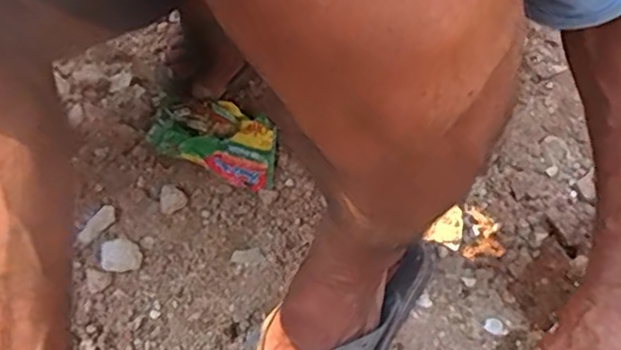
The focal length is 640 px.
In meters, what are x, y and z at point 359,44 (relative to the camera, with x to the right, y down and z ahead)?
(0.013, -0.033, 0.163)

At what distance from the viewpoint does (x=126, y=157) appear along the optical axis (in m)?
0.70

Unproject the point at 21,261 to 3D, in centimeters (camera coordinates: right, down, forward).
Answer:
(-14.4, 4.3, 31.8)

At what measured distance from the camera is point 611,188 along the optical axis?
14.73 inches

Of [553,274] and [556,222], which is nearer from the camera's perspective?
[553,274]

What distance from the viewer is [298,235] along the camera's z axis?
63.5cm

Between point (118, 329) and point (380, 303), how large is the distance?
9.95 inches

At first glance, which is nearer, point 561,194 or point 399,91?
point 399,91

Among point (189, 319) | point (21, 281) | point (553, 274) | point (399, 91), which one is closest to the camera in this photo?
point (399, 91)

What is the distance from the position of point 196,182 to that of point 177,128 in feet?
0.24

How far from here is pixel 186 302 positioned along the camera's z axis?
61.6 centimetres

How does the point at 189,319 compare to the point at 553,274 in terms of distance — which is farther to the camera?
the point at 189,319

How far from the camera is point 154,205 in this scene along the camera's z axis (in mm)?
666

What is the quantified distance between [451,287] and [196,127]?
0.32 m

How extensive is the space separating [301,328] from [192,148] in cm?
25.4

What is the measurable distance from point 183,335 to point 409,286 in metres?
0.22

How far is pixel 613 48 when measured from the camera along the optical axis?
0.34m

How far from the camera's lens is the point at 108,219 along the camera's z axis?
0.66m

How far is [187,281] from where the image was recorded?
625mm

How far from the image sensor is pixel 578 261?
1.802ft

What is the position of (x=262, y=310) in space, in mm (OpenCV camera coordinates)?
(-45, 126, 593)

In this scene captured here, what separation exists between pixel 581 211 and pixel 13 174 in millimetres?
537

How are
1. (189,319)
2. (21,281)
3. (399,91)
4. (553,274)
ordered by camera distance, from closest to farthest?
(399,91) < (21,281) < (553,274) < (189,319)
